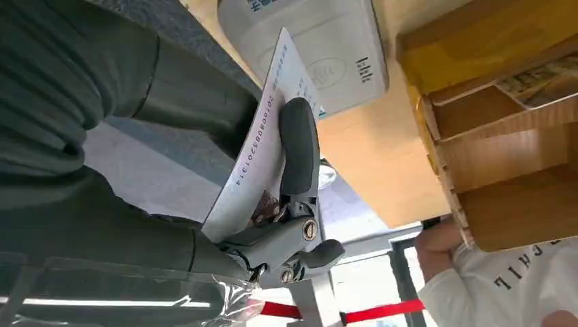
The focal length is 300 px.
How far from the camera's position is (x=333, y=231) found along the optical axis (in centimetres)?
279.1

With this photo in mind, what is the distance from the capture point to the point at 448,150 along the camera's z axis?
0.898 ft

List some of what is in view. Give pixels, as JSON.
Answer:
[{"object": "card reader", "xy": [313, 48]}]

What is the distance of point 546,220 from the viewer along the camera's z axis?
0.846 ft

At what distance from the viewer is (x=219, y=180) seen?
1.810 m

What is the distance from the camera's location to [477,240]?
27.6cm

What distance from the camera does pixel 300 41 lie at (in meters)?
0.192
